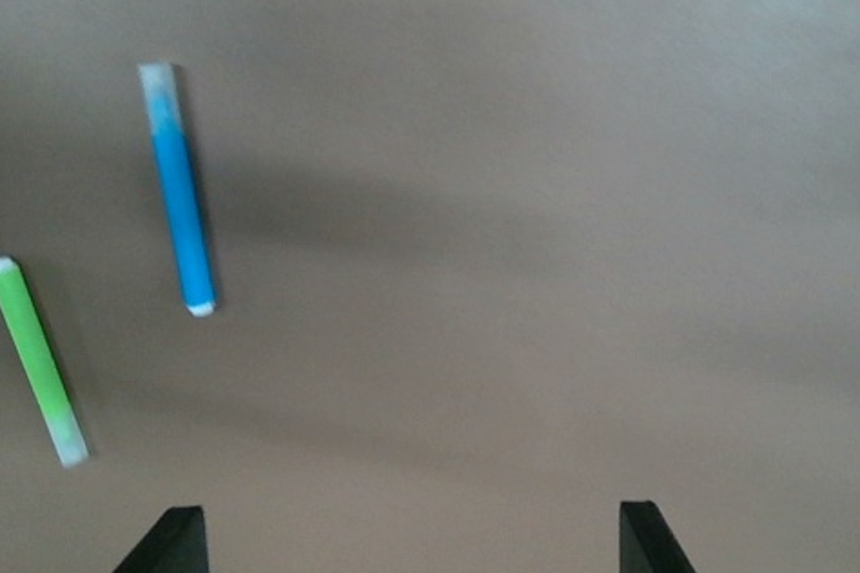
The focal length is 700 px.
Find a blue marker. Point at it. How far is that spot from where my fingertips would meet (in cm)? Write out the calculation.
Where the fingertips would meet: at (413, 517), depth ≈ 16.4 cm
Blue marker: at (178, 187), depth ≈ 35.3 cm
Forward = object depth - fingertip depth = 35.3 - 16.4 = 18.9 cm
Right of the fingertips ≈ -13.1 cm
Down from the fingertips ≈ -9.7 cm
Straight-line distance = √(forward² + right² + down²) = √(18.9² + (-13.1)² + (-9.7)²) = 25.0 cm
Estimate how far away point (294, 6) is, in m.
0.33
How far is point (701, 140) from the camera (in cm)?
33.3
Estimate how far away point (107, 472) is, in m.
0.44
